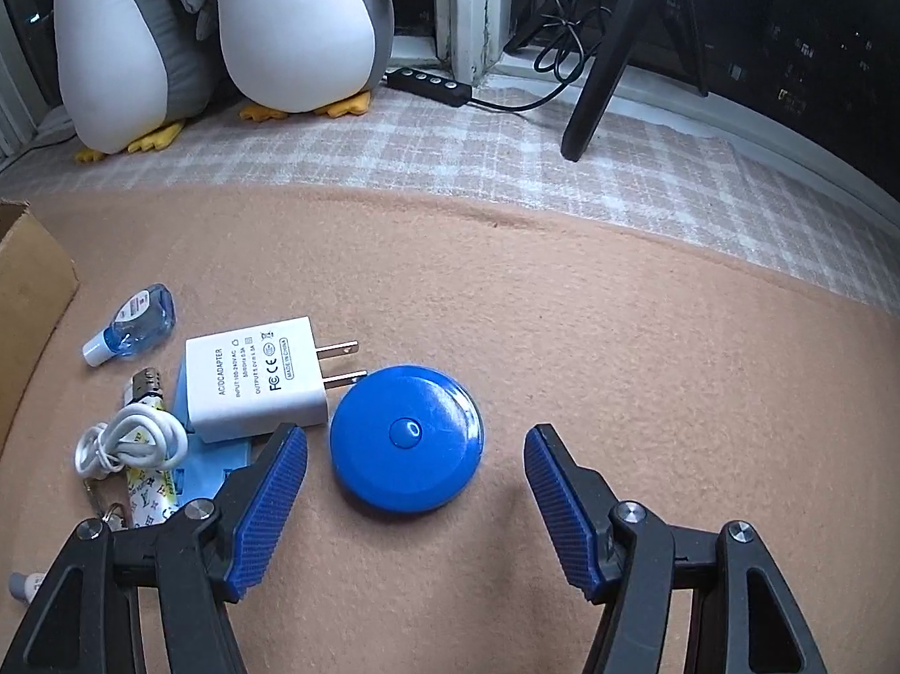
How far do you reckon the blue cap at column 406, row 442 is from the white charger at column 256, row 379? 5.2 cm
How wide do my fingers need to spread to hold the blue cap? 4.9 cm
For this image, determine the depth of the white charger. 12.4 cm
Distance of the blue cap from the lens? 12.4 cm
